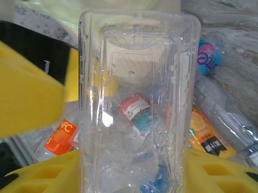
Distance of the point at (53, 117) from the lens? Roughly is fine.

about 0.06 metres

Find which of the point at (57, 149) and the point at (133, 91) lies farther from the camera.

the point at (57, 149)

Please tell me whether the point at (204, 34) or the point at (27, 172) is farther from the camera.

the point at (204, 34)

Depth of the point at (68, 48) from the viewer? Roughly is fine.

about 0.16 metres

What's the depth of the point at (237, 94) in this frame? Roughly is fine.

about 0.33 metres

